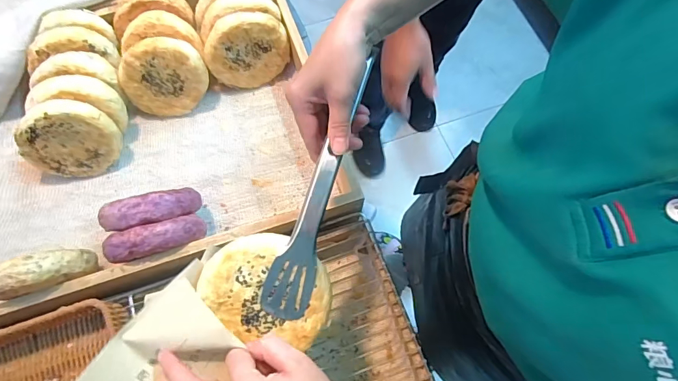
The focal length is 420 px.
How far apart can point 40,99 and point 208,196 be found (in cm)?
24.8

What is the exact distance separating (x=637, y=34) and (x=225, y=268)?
325 mm

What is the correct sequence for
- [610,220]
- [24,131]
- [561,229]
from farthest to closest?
[24,131] > [561,229] > [610,220]

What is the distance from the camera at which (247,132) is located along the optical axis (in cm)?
60.8

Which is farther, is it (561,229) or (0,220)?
(0,220)

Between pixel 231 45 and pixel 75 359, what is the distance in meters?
0.43

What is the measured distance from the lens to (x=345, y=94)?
376 mm

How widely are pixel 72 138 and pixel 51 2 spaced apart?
34.1 centimetres

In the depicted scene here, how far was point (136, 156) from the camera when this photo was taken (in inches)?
23.18

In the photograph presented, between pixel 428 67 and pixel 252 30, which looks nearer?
pixel 252 30

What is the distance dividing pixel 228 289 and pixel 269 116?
12.61 inches

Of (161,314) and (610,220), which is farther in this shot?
(161,314)

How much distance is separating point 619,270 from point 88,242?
0.58 metres

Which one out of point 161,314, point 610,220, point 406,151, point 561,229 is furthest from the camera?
point 406,151

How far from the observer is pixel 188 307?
36.5 cm

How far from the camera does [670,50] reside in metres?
0.19

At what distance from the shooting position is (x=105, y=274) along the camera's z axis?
0.46 metres

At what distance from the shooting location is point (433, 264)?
0.69m

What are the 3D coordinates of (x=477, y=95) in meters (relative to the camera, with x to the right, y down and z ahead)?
(0.503, -0.353, 1.570)

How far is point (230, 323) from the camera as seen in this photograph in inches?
14.39

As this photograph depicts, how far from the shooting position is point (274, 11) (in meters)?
0.58

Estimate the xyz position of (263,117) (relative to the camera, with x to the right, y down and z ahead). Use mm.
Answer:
(-114, -110, 618)

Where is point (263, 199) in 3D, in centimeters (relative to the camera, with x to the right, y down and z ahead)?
(-10.6, 1.2, 57.4)
